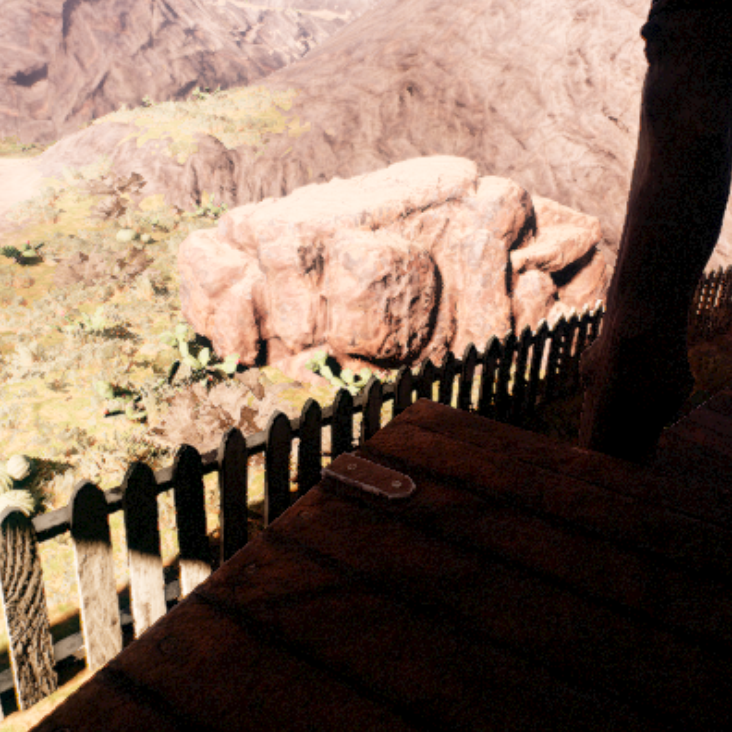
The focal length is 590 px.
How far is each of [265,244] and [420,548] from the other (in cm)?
510

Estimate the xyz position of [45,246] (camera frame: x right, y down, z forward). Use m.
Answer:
(-5.18, -1.99, 9.87)

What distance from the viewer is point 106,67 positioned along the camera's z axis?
2581 centimetres

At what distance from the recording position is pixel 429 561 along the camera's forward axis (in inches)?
47.9

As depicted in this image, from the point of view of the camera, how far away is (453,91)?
13.6 meters

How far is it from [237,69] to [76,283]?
26.7 m

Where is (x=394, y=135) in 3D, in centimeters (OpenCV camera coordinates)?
(69, -542, 1340)

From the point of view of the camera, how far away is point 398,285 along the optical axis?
570 cm

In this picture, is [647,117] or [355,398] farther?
[355,398]

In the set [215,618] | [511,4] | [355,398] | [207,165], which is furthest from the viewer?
[511,4]

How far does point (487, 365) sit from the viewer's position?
4.66 m

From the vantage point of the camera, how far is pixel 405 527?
131cm

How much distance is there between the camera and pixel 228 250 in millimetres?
6334

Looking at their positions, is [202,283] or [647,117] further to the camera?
[202,283]

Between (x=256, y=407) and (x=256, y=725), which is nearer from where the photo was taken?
(x=256, y=725)

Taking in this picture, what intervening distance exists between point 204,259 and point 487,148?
8520 millimetres

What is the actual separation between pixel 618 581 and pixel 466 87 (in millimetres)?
14362

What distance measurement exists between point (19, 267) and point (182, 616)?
9.54 m

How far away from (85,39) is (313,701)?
104 ft

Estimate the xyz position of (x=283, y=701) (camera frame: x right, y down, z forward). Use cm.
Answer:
(-12, 50, 95)

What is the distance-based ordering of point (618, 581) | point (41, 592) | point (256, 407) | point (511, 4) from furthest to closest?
point (511, 4), point (256, 407), point (41, 592), point (618, 581)

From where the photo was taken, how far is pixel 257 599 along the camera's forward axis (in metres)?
1.12

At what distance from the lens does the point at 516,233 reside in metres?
6.56
